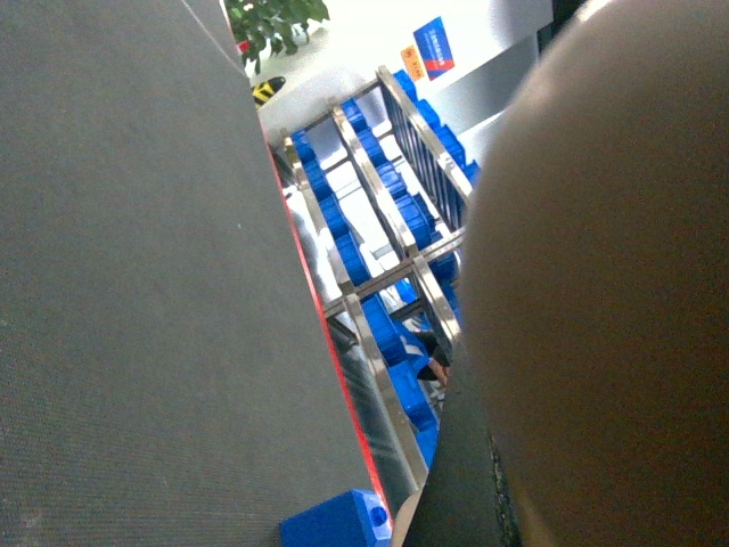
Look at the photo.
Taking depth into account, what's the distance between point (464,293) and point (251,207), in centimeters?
About 68.6 cm
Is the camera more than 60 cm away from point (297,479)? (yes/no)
No
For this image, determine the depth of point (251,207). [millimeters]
About 706 mm
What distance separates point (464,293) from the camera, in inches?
About 2.4 in
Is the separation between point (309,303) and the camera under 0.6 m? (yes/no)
No
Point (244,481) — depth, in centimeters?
About 36.2 cm
